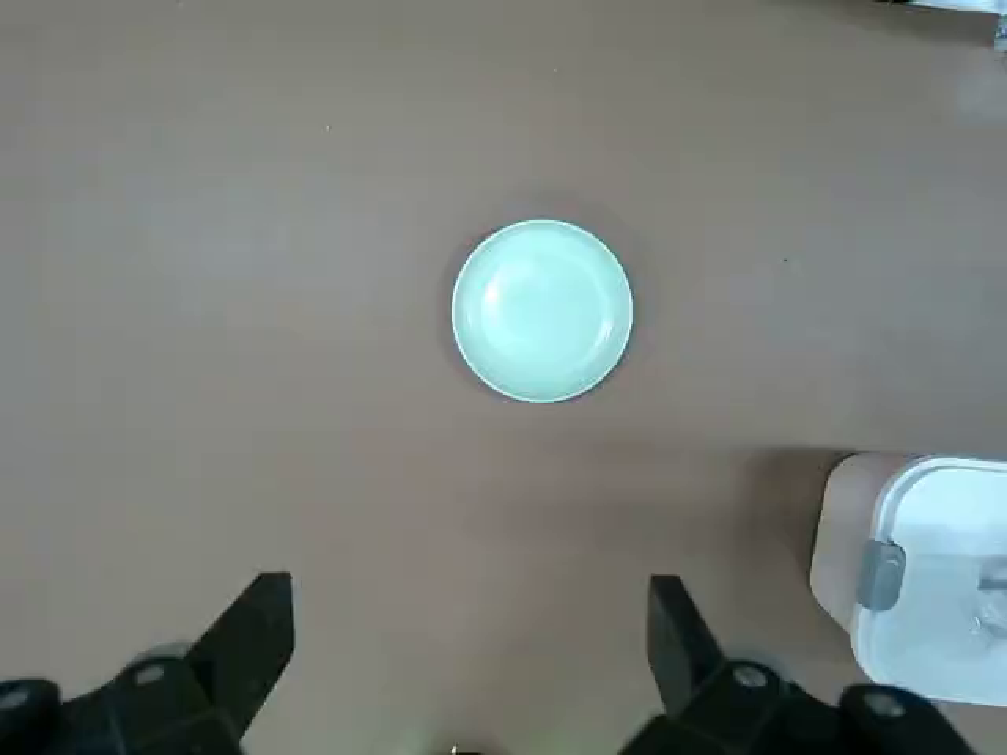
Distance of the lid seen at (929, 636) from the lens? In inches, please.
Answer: I'd estimate 23.3 inches.
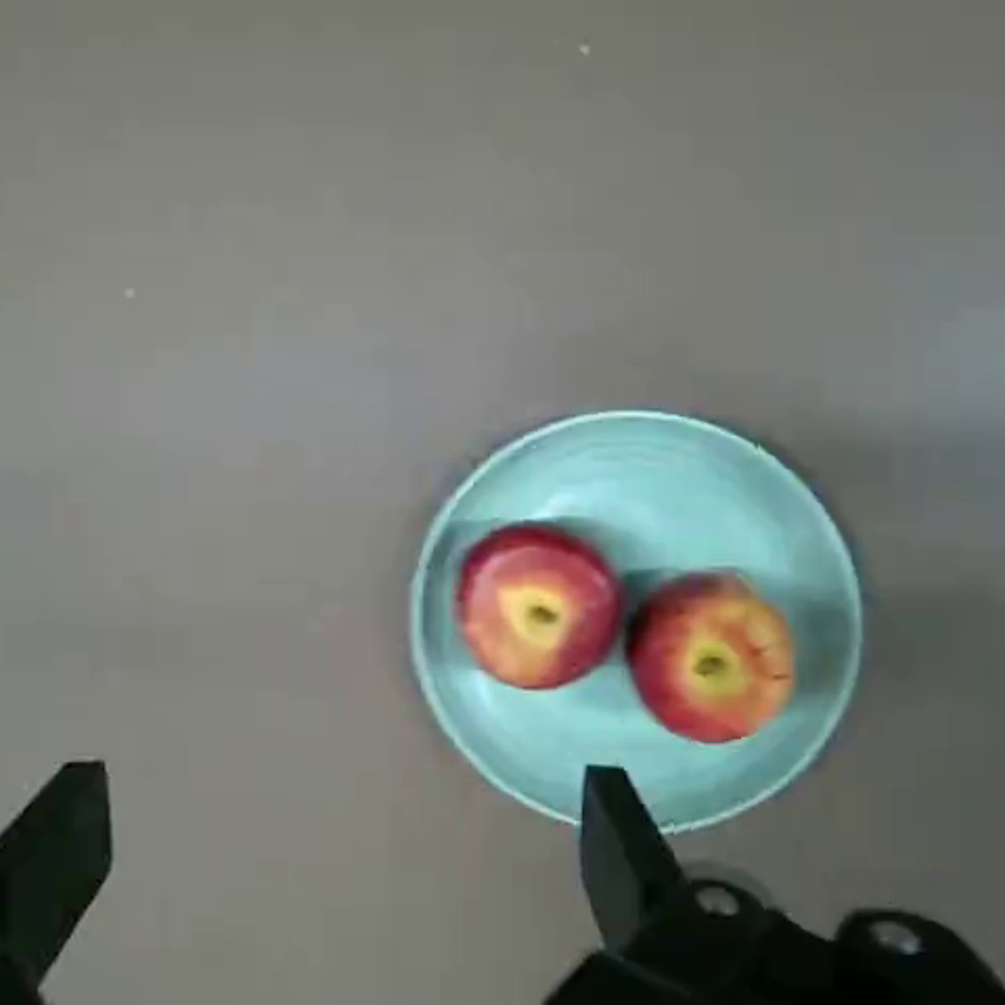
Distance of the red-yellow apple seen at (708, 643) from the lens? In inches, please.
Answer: I'd estimate 12.8 inches.
